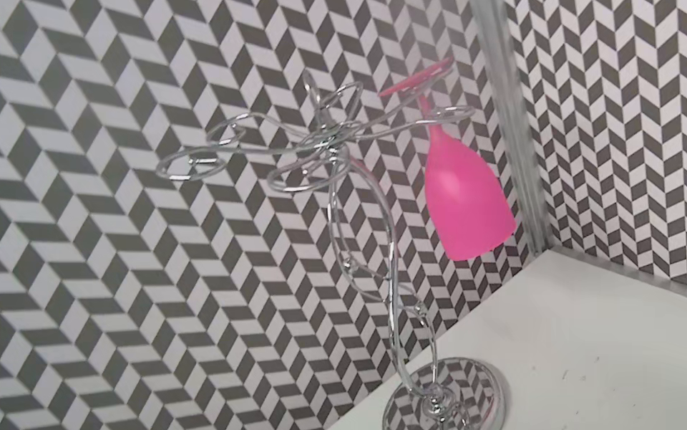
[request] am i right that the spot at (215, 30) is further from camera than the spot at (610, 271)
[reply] no
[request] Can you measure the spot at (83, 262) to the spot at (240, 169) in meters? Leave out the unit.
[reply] 0.172
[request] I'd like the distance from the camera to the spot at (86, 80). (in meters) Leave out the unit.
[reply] 0.510
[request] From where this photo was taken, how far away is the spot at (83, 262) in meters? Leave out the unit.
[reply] 0.532
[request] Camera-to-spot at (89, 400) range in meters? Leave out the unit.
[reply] 0.555
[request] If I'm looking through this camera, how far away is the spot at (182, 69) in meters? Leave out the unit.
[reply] 0.536
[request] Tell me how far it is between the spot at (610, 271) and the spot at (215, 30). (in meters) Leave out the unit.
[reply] 0.577
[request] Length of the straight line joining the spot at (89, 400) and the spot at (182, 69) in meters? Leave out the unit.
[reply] 0.334
